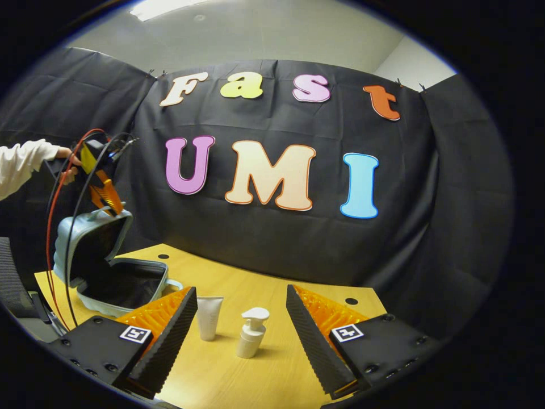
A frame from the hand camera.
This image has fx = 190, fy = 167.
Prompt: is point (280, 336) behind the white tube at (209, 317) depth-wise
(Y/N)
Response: Y

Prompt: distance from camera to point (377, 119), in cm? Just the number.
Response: 73.6

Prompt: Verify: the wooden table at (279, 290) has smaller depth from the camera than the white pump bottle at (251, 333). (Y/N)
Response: N

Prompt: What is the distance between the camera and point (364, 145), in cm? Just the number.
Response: 73.0

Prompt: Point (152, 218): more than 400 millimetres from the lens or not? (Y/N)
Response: Y

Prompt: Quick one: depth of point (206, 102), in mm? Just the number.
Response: 803

